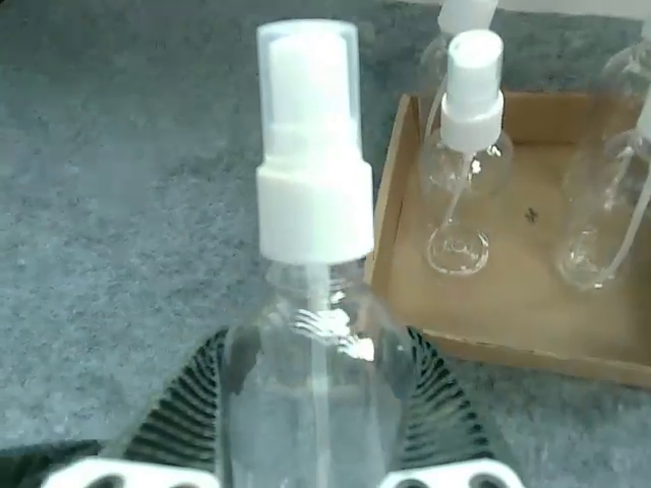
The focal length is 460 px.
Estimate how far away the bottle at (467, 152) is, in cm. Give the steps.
Physical size ≈ 3.9 cm
Endpoints: (420, 152), (512, 152)
Apparent size = 512 - 420 = 92 px
Depth = focal length × physical size / apparent size = 460 × 3.9 / 92 = 19.5 cm
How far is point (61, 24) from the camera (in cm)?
48.7
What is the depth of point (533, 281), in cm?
25.1
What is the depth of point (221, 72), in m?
0.392
